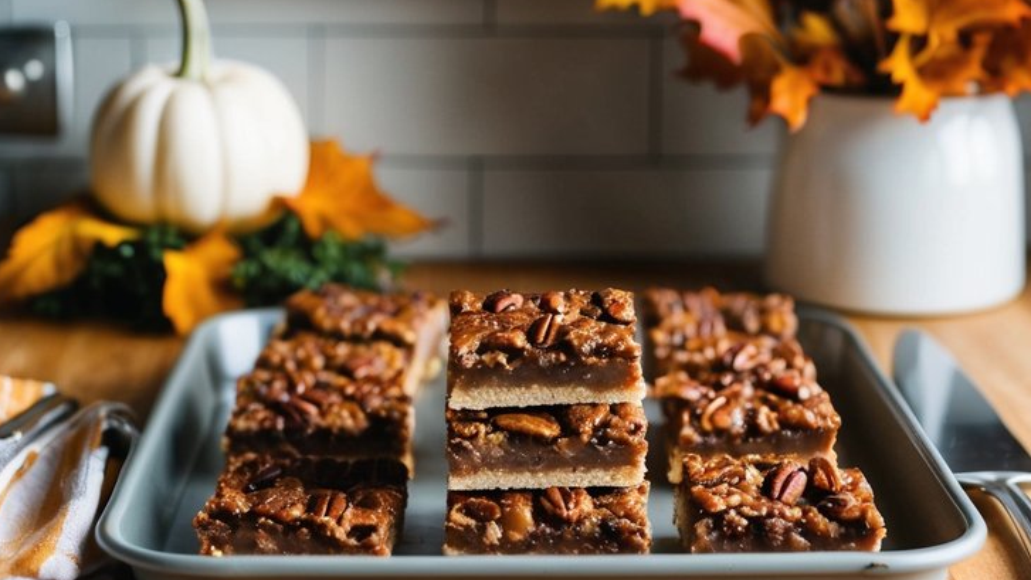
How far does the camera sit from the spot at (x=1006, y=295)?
Somewhere near 1.38 m.

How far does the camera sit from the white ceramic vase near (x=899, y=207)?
Somewhere near 1.35 m.

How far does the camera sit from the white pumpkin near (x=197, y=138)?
Somewhere near 1.37 m.

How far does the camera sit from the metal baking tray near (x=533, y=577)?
Somewhere near 1.05 m.

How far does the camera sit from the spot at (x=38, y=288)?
Somewhere near 1.36 m.

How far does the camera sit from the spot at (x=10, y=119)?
Somewhere near 1.44 m.

